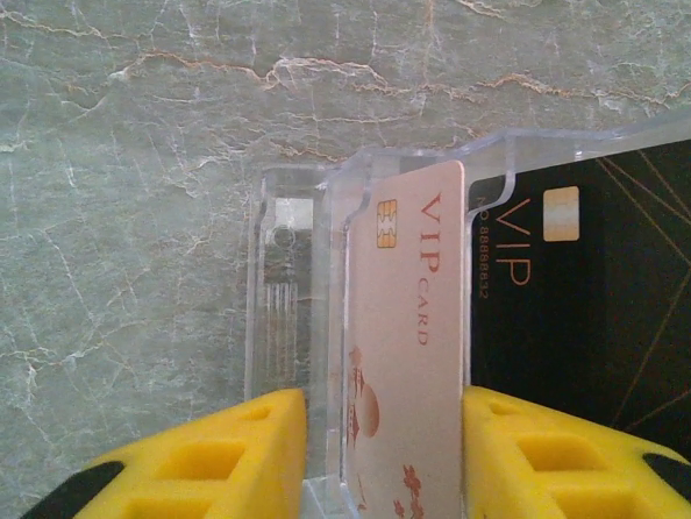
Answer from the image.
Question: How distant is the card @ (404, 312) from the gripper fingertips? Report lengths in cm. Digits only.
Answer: 2.0

